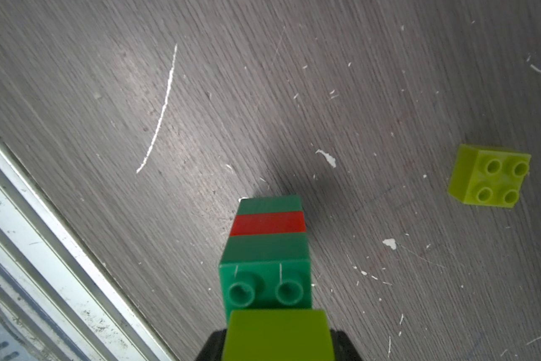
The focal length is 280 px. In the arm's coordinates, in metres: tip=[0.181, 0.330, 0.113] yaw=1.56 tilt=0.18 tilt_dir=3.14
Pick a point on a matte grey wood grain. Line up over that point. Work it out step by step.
Matte grey wood grain: pixel (54, 18)
Going straight down, the gripper lands at: (287, 345)
Error right in the picture ≈ -0.130 m
Error up in the picture ≈ 0.113 m
Picture right, in the arm's axes = (cos(yaw), sin(yaw)) = (cos(1.56), sin(1.56)) = (0.011, 1.000)
Picture up, in the arm's axes = (-sin(yaw), cos(yaw)) = (-1.000, 0.011)
Move = error right × picture right + error up × picture up = -0.130 × (0.011, 1.000) + 0.113 × (-1.000, 0.011) = (-0.114, -0.129) m
Target = tip + move = (0.181, 0.330) + (-0.114, -0.129) = (0.067, 0.201) m
Length of the move = √((-0.114)² + (-0.129)²) = 0.172 m
Lined up before the move (within 0.02 m)? 0.172 ≥ 0.02, so no
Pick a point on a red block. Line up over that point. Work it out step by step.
Red block: pixel (266, 222)
Going straight down, the gripper lands at: (287, 345)
Error right in the picture ≈ -0.009 m
Error up in the picture ≈ 0.026 m
Picture right, in the arm's axes = (cos(yaw), sin(yaw)) = (cos(1.56), sin(1.56)) = (0.011, 1.000)
Picture up, in the arm's axes = (-sin(yaw), cos(yaw)) = (-1.000, 0.011)
Move = error right × picture right + error up × picture up = -0.009 × (0.011, 1.000) + 0.026 × (-1.000, 0.011) = (-0.026, -0.009) m
Target = tip + move = (0.181, 0.330) + (-0.026, -0.009) = (0.155, 0.321) m
Length of the move = √((-0.026)² + (-0.009)²) = 0.028 m
Lined up before the move (within 0.02 m)? 0.028 ≥ 0.02, so no
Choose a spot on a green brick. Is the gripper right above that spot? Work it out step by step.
Green brick: pixel (263, 269)
Going straight down, the gripper lands at: (287, 345)
Error right in the picture ≈ -0.007 m
Error up in the picture ≈ 0.023 m
Picture right, in the arm's axes = (cos(yaw), sin(yaw)) = (cos(1.56), sin(1.56)) = (0.011, 1.000)
Picture up, in the arm's axes = (-sin(yaw), cos(yaw)) = (-1.000, 0.011)
Move = error right × picture right + error up × picture up = -0.007 × (0.011, 1.000) + 0.023 × (-1.000, 0.011) = (-0.023, -0.007) m
Target = tip + move = (0.181, 0.330) + (-0.023, -0.007) = (0.158, 0.323) m
Length of the move = √((-0.023)² + (-0.007)²) = 0.024 m
Lined up (within 0.02 m)? 0.024 ≥ 0.02, so no
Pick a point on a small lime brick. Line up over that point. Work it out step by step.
Small lime brick: pixel (490, 170)
Going straight down, the gripper lands at: (287, 345)
Error right in the picture ≈ 0.117 m
Error up in the picture ≈ 0.038 m
Picture right, in the arm's axes = (cos(yaw), sin(yaw)) = (cos(1.56), sin(1.56)) = (0.011, 1.000)
Picture up, in the arm's axes = (-sin(yaw), cos(yaw)) = (-1.000, 0.011)
Move = error right × picture right + error up × picture up = 0.117 × (0.011, 1.000) + 0.038 × (-1.000, 0.011) = (-0.037, 0.117) m
Target = tip + move = (0.181, 0.330) + (-0.037, 0.117) = (0.144, 0.447) m
Length of the move = √((-0.037)² + 0.117²) = 0.123 m
Lined up before the move (within 0.02 m)? 0.123 ≥ 0.02, so no
